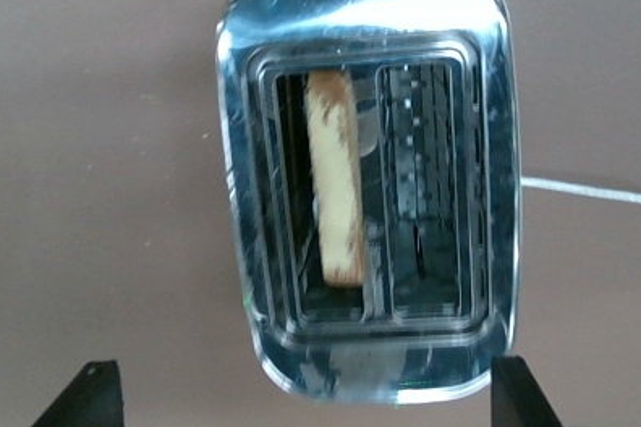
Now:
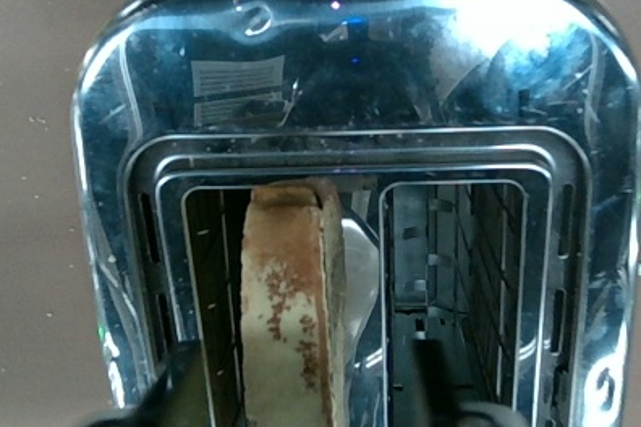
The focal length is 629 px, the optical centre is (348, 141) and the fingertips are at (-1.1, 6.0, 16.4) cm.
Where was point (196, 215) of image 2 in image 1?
[279, 95]
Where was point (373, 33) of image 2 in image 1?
out of view
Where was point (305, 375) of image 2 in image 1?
[340, 141]
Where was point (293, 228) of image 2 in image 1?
[332, 81]
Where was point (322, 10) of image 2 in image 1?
out of view
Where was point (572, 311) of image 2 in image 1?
[482, 138]
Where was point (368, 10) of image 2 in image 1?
out of view
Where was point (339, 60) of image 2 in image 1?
[352, 3]
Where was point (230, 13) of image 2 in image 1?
out of view
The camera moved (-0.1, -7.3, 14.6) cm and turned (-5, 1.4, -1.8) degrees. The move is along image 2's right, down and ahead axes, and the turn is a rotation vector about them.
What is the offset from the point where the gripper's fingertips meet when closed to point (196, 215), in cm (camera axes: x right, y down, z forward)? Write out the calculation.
In image 1: (279, 95)
Lens distortion: small
With the camera's turn undone = (279, 95) rotated by (5, -1.4, 1.8) degrees = (265, 37)
Parallax in y = 37 - 215 = -178 px
Pixels from centre = 37 - 141 = -104 px
Depth = (focal length × move down - pixels from centre × move ahead) / parallax = (629 × (-7.3) - (-104) × 14.6) / (-178) = (-4591.7 - (-1518.4)) / (-178) = -3073.3 / (-178) = 17.3 cm
Right of the camera = (x - centre x) × depth / focal length = (196 - 348) × 17.3 / 629 = -4.2 cm
Down from the camera = (y - centre y) × depth / focal length = (215 - 141) × 17.3 / 629 = 2.0 cm
Offset = (right, down, depth) - fingertips = (-4.2, 2.0, 17.3) - (-1.1, 6.0, 16.4) = (-3.1, -4.0, 0.9) cm
Between the fingers? no
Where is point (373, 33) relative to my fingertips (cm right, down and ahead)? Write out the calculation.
In image 1: out of view, so can't triangulate
Depth ≈ 14.6 cm
Right of the camera = (x - centre x) × depth / focal length = (373 - 348) × 14.6 / 629 = 0.6 cm
Down from the camera = (y - centre y) × depth / focal length = (33 - 141) × 14.6 / 629 = -2.5 cm
Offset = (right, down, depth) - fingertips = (0.6, -2.5, 14.6) - (-1.1, 6.0, 16.4) = (1.7, -8.5, -1.8) cm
Between the fingers? no
